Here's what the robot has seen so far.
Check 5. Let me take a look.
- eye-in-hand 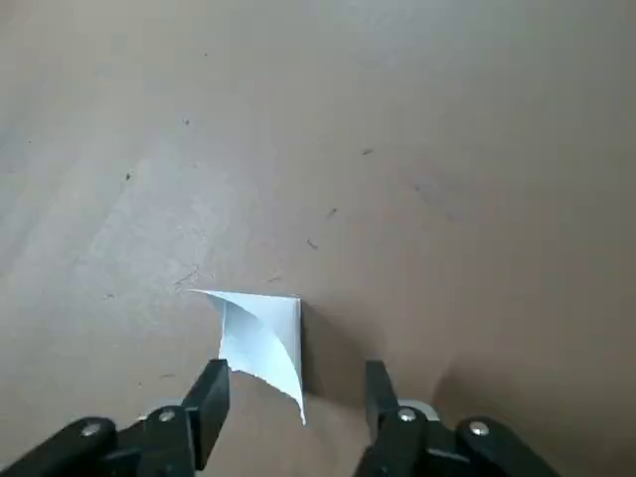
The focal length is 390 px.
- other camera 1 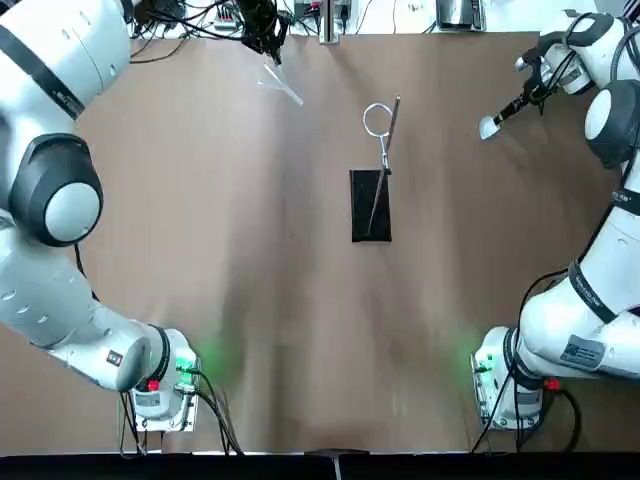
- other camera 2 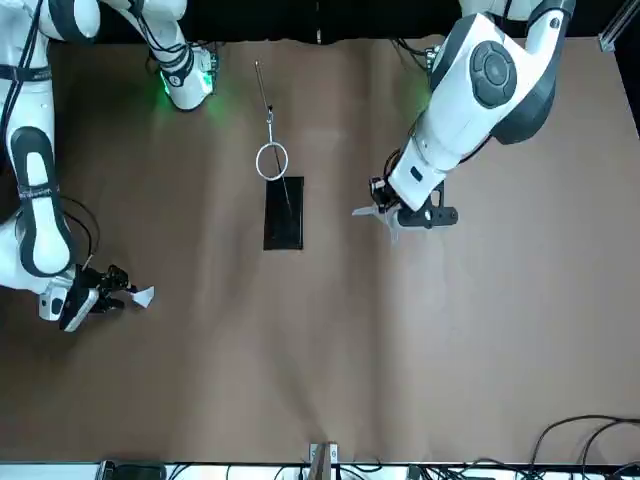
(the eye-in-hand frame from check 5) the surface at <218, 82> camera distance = 23.9 centimetres.
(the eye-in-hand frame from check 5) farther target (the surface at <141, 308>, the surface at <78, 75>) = The surface at <78, 75>.
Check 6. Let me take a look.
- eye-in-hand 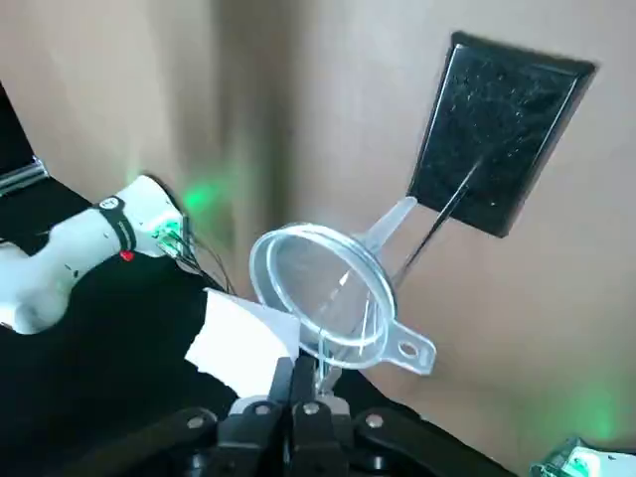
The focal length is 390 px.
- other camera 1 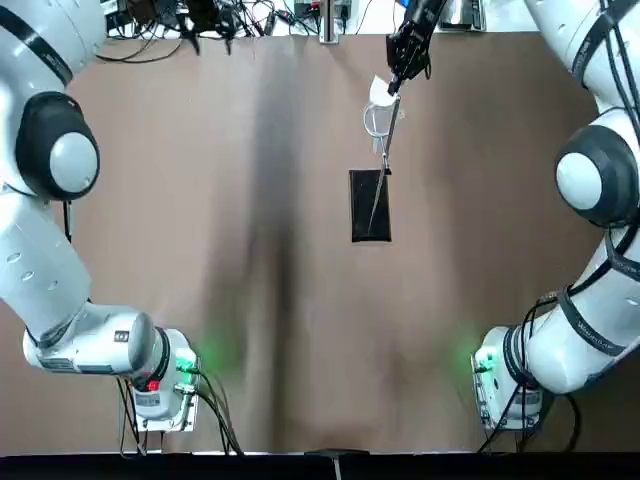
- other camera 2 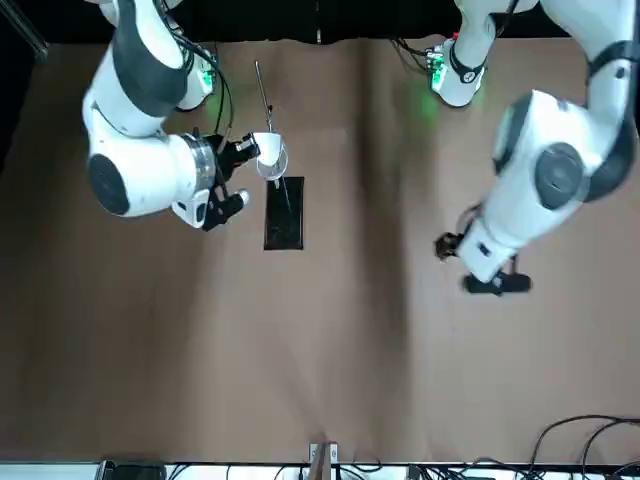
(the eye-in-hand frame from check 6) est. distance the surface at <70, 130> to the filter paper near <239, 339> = 110.3 centimetres.
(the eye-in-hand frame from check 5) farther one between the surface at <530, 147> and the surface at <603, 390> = The surface at <530, 147>.
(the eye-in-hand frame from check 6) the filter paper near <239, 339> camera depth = 17.8 centimetres.
